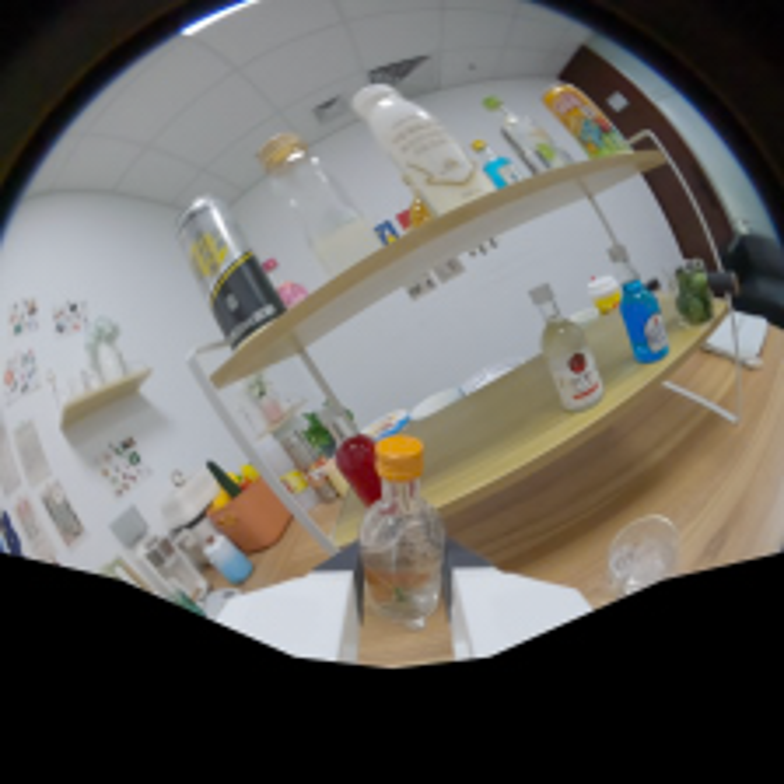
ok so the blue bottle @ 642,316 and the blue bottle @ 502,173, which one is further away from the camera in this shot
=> Of the blue bottle @ 642,316 and the blue bottle @ 502,173, the one with the larger depth is the blue bottle @ 502,173.
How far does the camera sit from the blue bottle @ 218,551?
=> The depth at the blue bottle @ 218,551 is 20.4 inches.
